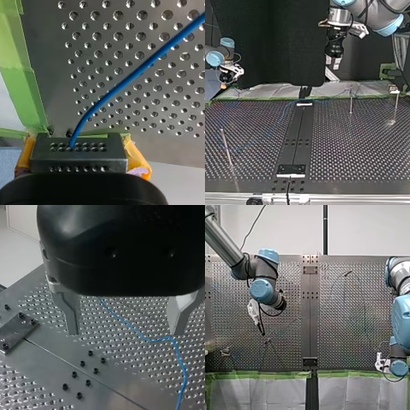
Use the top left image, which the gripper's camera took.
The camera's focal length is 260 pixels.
Of the point at (7,53) and the point at (152,134), which sits deeper in the scene? Answer in a sentence.
Answer:
The point at (152,134) is further away.
Would you say the perforated counter located at (190,106) or the point at (85,39) is farther from the camera? Tell me briefly.
Answer:
Probably the perforated counter located at (190,106).
Tell me the distance from the viewpoint to the green tape located at (20,77). I need it in cm. Answer in a sentence.
Answer:
It's 30.5 cm away.
How far is the point at (136,58) from me, looking through this camera (cm)? Tell me briefly.
Answer:
About 26.1 cm from the camera.
Work out which of the point at (184,48) and the point at (7,167) is closer to the camera. Answer in a sentence.
Answer:
The point at (184,48) is closer to the camera.
